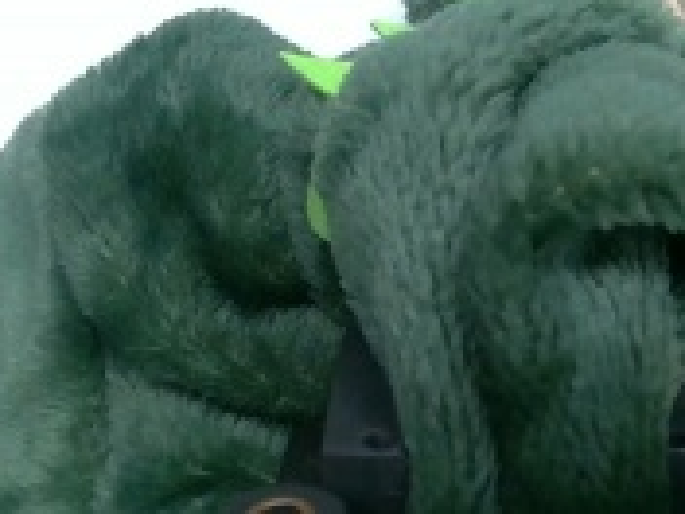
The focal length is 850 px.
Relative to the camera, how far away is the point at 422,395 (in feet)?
0.25

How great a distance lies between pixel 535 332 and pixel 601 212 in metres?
0.01

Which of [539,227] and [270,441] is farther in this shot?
[270,441]

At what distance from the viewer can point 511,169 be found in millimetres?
74

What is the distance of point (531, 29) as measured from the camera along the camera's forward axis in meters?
0.09

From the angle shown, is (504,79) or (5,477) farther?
(5,477)

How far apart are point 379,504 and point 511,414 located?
0.048 ft

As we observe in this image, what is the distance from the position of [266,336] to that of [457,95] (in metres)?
0.04

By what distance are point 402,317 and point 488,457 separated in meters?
0.01

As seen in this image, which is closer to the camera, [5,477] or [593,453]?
[593,453]

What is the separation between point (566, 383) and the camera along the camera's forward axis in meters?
0.07

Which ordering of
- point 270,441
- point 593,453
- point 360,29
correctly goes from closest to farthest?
point 593,453 < point 270,441 < point 360,29

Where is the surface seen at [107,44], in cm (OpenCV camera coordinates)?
(-5.0, -4.5, 19.2)

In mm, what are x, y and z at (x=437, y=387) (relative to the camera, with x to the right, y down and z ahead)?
(9, 12, 76)

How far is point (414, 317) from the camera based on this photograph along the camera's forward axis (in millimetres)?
77

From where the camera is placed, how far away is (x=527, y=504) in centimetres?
7.3

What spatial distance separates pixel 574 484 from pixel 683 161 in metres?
0.03

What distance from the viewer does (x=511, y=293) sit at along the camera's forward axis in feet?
0.24

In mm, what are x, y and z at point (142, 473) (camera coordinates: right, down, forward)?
(-26, 29, 112)

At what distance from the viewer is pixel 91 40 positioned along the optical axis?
0.19 metres

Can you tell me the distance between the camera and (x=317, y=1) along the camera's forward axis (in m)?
0.19

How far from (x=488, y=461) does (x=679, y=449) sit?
18 millimetres

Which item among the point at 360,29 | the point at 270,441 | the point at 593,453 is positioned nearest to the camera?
the point at 593,453
